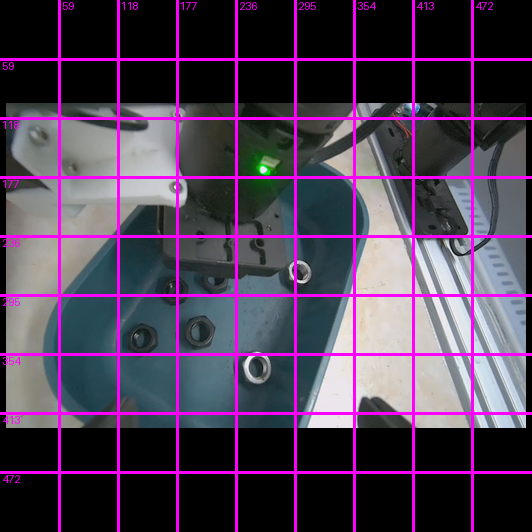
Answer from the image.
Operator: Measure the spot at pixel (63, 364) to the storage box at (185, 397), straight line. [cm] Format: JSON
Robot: {"value_cm": 8.9}
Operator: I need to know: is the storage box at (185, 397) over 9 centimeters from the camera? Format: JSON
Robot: {"value": true}
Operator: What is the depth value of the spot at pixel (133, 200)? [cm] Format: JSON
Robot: {"value_cm": 10.1}
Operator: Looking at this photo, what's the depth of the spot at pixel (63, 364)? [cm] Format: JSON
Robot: {"value_cm": 12.7}
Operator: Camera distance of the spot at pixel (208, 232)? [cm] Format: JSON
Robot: {"value_cm": 11.4}
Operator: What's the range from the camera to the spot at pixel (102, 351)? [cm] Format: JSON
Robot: {"value_cm": 17.6}
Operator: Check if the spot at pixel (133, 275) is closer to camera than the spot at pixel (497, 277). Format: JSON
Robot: {"value": true}
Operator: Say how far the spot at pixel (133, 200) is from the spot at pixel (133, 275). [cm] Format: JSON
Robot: {"value_cm": 10.4}
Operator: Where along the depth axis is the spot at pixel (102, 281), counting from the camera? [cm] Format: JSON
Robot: {"value_cm": 15.4}
